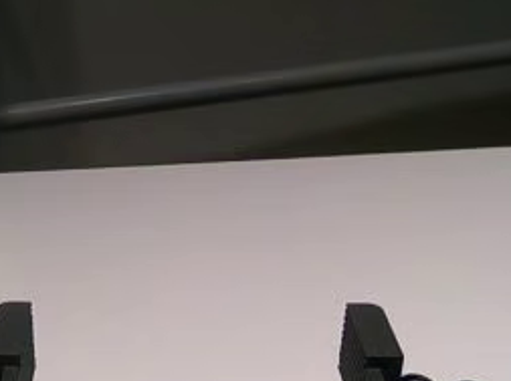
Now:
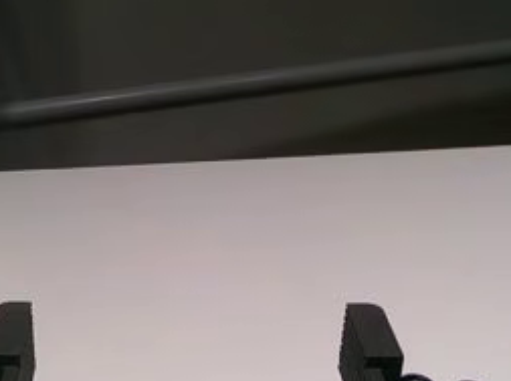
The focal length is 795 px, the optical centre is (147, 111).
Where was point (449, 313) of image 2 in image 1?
[452, 320]
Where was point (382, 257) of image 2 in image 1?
[385, 262]
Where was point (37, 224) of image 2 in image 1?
[37, 228]
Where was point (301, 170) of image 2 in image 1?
[304, 174]
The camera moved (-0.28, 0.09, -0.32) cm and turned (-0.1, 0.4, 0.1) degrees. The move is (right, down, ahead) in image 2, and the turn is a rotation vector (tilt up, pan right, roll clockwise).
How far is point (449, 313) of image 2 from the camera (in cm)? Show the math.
Match in image 1: (452, 320)
Lens distortion: small
Without the rotation = (452, 320) rotated by (0.1, -0.4, -0.1) degrees = (446, 317)
Disparity in y = 317 − 313 = 4 px, too small to triangulate
Depth ≈ 33.6 cm
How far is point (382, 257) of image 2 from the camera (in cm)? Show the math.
Match in image 1: (385, 262)
Lens distortion: small
Without the rotation = (385, 262) rotated by (0.1, -0.4, -0.1) degrees = (379, 260)
Disparity in x = 379 − 382 = -3 px, too small to triangulate
Depth ≈ 38.0 cm
